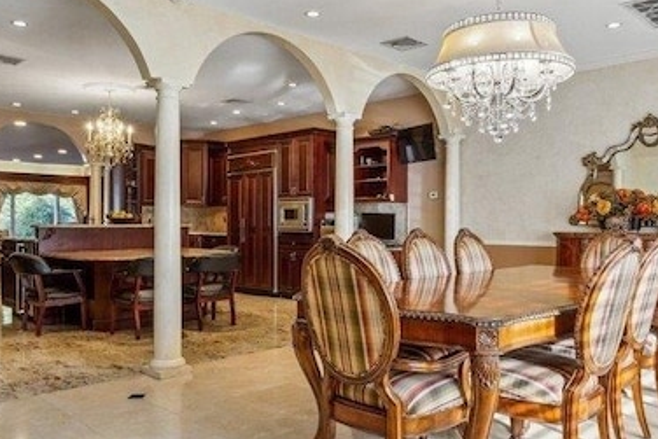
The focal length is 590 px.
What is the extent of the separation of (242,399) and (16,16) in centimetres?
354

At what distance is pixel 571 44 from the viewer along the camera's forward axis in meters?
5.24

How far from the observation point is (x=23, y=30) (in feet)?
16.8

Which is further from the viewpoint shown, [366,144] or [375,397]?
[366,144]

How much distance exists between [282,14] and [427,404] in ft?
11.0

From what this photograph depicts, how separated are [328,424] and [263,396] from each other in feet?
4.67

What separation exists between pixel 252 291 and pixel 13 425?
567 centimetres

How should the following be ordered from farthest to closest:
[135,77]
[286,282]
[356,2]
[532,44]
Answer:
[286,282] → [135,77] → [356,2] → [532,44]

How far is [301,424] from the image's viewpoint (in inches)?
128

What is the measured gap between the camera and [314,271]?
2.29 m

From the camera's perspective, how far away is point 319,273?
226 cm

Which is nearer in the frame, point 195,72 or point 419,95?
point 195,72

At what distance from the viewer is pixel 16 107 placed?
8.41 metres

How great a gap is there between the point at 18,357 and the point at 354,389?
11.8ft

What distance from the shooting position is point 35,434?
3.11 meters

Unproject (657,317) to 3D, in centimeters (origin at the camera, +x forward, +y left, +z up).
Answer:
(479, -266, -79)

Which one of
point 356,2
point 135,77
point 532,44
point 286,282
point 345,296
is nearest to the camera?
point 345,296

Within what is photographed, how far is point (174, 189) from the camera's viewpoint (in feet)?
14.0

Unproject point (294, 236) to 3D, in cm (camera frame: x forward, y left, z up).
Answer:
(838, 48, -24)

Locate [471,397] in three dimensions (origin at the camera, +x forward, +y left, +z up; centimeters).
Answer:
(233, -56, -70)

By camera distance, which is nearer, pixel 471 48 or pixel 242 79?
pixel 471 48

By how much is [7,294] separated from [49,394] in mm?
3910

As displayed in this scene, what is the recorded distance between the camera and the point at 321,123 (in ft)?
29.9
